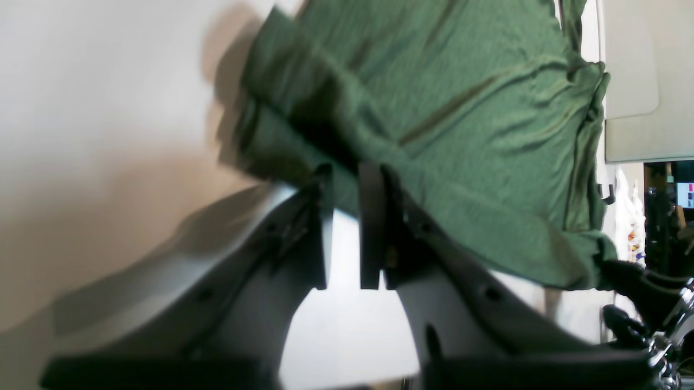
z offset the t-shirt at (461, 109) from point (438, 313): 0.150 meters
camera-to-point (261, 27) distance: 0.122 meters
point (275, 161) compared to point (58, 145), nearer: point (58, 145)
viewer distance to point (288, 214): 0.088 meters
distance between the t-shirt at (461, 109) and point (275, 161): 0.159 meters
